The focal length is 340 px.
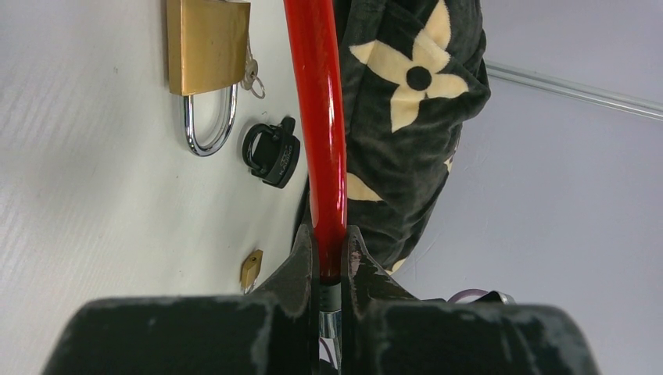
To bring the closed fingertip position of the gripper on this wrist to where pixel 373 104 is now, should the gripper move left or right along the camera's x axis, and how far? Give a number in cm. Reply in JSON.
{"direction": "right", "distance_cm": 4.9}

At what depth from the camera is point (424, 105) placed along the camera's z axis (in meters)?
0.44

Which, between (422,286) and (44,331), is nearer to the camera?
(44,331)

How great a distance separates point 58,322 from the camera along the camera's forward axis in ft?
0.56

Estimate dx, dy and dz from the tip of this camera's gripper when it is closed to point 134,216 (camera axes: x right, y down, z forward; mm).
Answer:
(-118, -2, 49)

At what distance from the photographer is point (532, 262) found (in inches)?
32.38

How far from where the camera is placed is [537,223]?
830mm

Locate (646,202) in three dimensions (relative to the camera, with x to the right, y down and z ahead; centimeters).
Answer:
(73.7, 3.4, 79.7)

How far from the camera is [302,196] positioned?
54.8cm

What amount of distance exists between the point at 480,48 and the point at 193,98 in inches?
17.26

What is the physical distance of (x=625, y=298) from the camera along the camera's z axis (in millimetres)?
784

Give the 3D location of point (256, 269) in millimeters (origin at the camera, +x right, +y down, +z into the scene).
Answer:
(-98, 98, 412)

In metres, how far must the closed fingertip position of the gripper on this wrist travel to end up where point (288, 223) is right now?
0.37

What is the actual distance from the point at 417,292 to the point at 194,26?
0.81 m

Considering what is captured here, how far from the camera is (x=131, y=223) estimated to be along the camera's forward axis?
0.20 metres

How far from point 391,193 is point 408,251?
171 millimetres

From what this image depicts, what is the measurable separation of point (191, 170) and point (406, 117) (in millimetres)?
293

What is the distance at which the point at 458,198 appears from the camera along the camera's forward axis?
86.6 centimetres

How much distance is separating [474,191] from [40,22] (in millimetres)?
874

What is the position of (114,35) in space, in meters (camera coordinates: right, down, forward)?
(-0.100, -0.069, 0.151)

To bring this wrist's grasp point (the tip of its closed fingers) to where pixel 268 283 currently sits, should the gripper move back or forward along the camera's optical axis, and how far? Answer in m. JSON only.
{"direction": "back", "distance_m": 0.063}

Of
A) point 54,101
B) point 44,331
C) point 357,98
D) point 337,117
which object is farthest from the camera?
point 357,98

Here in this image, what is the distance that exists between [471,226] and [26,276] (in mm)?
855

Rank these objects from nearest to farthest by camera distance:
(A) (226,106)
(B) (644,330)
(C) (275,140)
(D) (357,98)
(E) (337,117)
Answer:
(E) (337,117) < (A) (226,106) < (C) (275,140) < (D) (357,98) < (B) (644,330)

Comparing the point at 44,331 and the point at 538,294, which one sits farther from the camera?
the point at 538,294

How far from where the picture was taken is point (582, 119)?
838mm

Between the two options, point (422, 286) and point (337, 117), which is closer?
point (337, 117)
